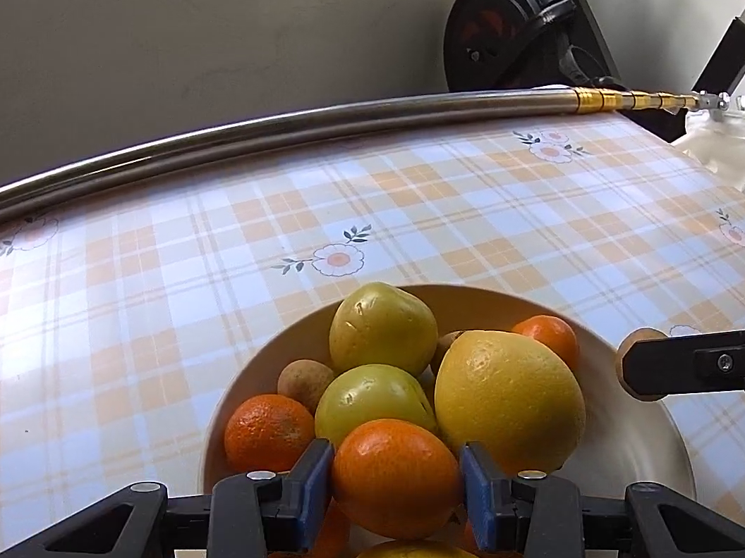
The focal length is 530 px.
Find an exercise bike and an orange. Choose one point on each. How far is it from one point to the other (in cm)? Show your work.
Exercise bike: at (523, 27), depth ≈ 104.3 cm
Orange: at (394, 479), depth ≈ 12.7 cm
Difference across the image ≈ 78.1 cm
Depth difference = 104.3 - 12.7 = 91.6 cm
Distance = √(difference across the image² + depth difference²) = √(78.1² + 91.6²) = 120.4 cm
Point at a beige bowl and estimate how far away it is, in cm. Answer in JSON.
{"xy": [633, 441], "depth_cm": 21.7}
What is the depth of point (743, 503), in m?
0.21
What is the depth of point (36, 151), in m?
1.09
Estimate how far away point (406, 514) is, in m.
0.13
